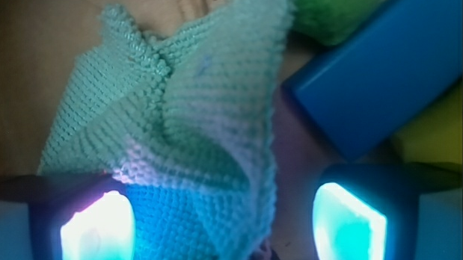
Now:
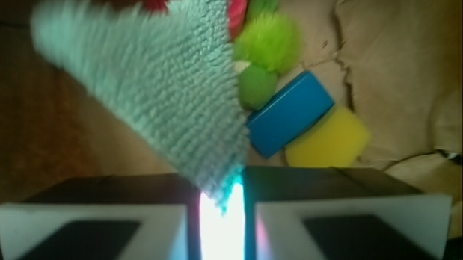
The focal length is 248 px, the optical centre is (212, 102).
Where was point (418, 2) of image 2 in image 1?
out of view
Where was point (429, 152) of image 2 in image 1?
out of view
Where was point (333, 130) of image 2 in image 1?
out of view
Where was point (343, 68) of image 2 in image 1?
out of view
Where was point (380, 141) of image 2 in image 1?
out of view
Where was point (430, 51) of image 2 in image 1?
out of view
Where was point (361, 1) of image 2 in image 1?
out of view
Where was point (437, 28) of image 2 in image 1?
out of view
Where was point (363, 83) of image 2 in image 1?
out of view
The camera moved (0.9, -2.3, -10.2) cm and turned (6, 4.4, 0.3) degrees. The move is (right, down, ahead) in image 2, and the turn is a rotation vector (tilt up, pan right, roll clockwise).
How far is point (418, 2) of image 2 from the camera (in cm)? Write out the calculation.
Match in image 1: out of view, so can't triangulate
Depth: about 14.8 cm
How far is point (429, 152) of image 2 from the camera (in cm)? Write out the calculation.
Match in image 1: out of view, so can't triangulate
Depth: about 16.0 cm
